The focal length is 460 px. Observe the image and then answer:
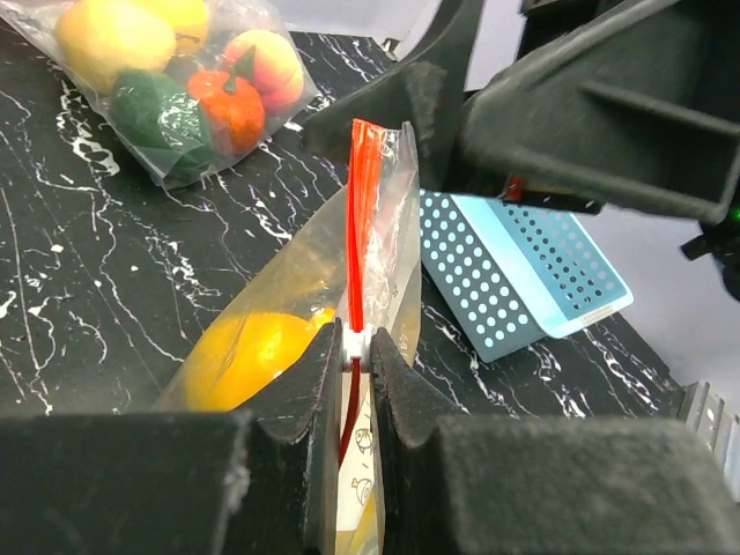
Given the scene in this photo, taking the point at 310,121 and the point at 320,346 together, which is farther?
the point at 310,121

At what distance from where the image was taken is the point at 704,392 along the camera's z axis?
2.111 feet

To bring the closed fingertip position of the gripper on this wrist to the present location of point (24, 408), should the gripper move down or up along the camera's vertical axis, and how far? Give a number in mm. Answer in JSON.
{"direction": "down", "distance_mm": 51}

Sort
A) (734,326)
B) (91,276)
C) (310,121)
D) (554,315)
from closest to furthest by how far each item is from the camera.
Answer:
(310,121), (91,276), (554,315), (734,326)

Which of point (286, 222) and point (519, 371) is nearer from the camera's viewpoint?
point (286, 222)

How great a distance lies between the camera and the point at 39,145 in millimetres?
339

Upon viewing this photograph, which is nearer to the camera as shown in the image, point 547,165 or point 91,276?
point 547,165

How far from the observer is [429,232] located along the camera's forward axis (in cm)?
46.6

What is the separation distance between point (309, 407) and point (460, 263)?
0.38m

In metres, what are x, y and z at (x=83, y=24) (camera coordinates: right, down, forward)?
(-0.217, -0.199, 0.348)

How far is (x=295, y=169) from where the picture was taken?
473mm

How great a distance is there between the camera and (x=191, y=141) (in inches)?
13.39

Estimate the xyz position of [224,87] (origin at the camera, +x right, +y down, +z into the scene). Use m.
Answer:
(-0.122, -0.173, 0.402)

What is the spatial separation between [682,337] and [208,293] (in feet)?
2.20

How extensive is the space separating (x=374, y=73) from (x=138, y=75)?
439mm

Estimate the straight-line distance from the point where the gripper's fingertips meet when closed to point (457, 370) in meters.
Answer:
0.30

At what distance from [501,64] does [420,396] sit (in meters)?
0.77

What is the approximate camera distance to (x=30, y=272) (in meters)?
0.28

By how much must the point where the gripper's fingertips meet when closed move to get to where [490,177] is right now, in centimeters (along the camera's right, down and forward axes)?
(5.8, -6.4, 4.8)

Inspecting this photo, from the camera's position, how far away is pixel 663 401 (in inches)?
22.96

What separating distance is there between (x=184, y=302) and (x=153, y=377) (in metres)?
0.06

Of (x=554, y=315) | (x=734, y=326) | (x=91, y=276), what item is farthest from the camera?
(x=734, y=326)

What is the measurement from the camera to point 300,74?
45.7 centimetres

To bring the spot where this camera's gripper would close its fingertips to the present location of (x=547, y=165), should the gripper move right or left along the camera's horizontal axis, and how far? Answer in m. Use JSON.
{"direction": "right", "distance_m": 0.047}

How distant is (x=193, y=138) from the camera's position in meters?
0.34

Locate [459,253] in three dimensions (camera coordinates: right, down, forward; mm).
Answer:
(95, -26, 441)

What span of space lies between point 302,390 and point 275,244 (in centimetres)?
32.3
